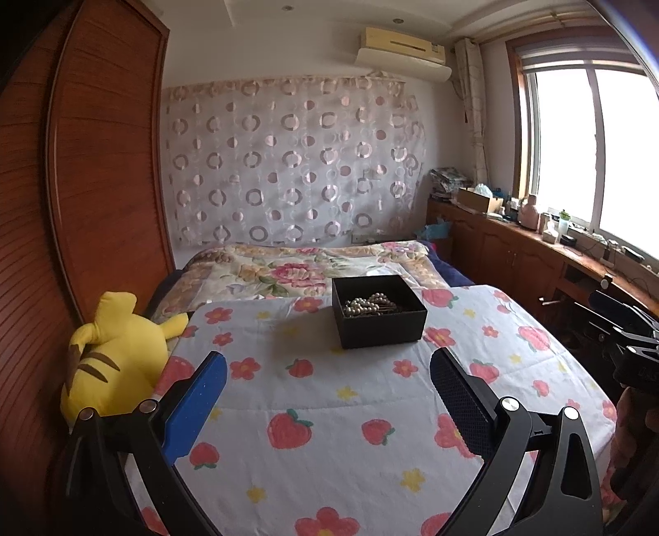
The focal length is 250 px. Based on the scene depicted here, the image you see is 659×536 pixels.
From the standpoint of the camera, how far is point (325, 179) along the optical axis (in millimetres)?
2027

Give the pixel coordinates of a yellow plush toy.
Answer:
(115, 359)

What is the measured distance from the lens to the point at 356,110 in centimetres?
179.0

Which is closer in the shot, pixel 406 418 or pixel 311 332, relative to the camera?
pixel 406 418

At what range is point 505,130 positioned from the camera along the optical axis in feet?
4.806

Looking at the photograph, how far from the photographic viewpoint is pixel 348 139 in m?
1.900

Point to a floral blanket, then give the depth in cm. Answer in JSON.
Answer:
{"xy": [305, 268], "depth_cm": 129.6}

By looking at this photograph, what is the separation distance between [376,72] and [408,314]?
2306 mm

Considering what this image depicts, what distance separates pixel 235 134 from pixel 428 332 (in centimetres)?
206.4

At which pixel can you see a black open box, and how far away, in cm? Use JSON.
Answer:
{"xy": [383, 330], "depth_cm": 35.6}

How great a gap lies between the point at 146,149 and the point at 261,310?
1.052 metres

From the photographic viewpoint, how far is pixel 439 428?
23.5 cm

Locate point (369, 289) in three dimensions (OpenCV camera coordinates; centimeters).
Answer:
(7.3, 1.7, 45.9)

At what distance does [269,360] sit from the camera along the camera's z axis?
1.123 feet

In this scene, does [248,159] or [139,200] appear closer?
[139,200]

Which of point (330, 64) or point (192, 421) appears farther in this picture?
point (330, 64)

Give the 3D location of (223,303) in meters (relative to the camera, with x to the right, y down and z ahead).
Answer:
(-0.214, 0.046, 0.478)

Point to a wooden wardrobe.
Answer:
(82, 173)

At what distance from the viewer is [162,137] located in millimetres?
1570

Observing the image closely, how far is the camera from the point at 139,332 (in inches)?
20.21

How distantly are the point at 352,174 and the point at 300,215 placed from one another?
0.578m

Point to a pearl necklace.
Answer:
[369,306]
